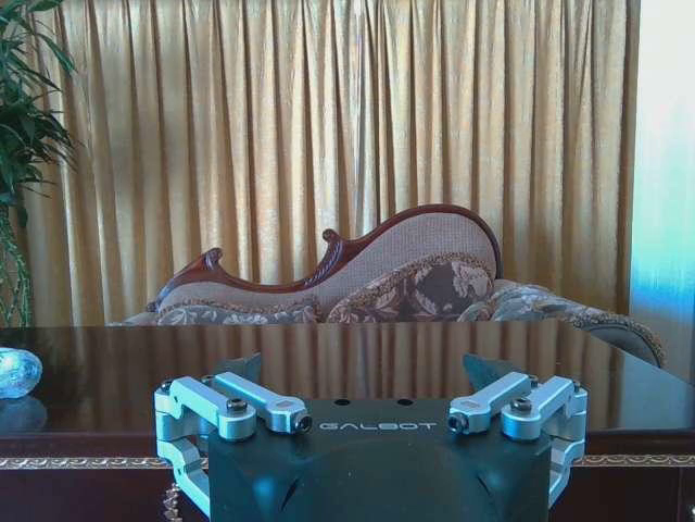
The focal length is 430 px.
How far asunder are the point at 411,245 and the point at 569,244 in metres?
1.224

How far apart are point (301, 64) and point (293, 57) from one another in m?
0.064

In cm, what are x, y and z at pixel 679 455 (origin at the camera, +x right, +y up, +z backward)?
(33.7, -19.2, -42.4)

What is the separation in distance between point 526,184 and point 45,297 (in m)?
3.027

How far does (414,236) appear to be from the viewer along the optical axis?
78.15 inches

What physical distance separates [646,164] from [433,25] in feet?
4.549

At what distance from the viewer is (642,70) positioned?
81.00 inches

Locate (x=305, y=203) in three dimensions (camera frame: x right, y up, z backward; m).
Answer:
(-0.225, 0.359, -2.550)

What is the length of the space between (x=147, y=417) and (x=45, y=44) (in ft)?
9.474

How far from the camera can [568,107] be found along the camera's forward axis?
8.229ft

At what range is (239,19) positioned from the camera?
8.038ft

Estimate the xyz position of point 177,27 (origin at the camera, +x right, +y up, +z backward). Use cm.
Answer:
(-96.9, 138.0, -246.0)

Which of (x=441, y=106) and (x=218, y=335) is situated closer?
(x=218, y=335)

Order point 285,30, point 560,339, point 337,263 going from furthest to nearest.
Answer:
1. point 285,30
2. point 337,263
3. point 560,339

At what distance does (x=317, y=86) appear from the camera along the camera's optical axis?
97.78 inches

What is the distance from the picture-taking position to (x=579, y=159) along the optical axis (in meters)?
2.535

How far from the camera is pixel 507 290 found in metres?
1.737

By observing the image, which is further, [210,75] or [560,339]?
[210,75]

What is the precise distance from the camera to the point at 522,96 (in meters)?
2.499

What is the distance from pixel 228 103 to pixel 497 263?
5.824 feet

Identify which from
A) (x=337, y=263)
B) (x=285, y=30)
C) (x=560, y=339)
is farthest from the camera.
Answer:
(x=285, y=30)

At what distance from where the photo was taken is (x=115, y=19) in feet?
8.060

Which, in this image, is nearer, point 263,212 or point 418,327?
point 418,327
